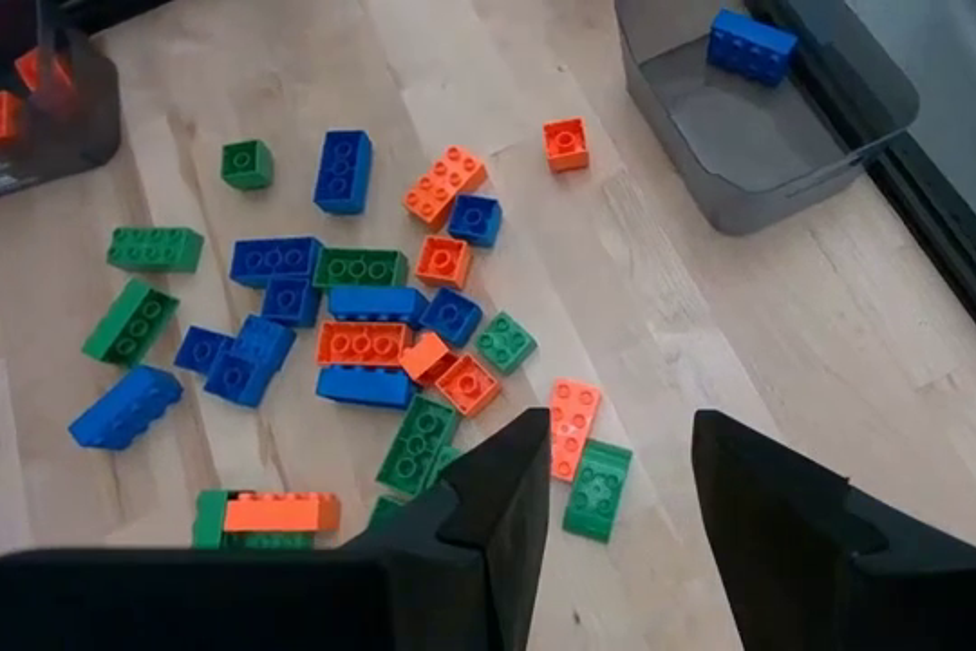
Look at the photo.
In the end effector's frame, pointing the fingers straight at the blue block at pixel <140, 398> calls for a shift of 321 millimeters left and 137 millimeters down.
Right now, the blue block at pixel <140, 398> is 444 millimeters from the gripper tips.
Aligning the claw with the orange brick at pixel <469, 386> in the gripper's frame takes 85 millimeters left and 125 millimeters down.
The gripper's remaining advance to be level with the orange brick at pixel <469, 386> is 271 millimeters.
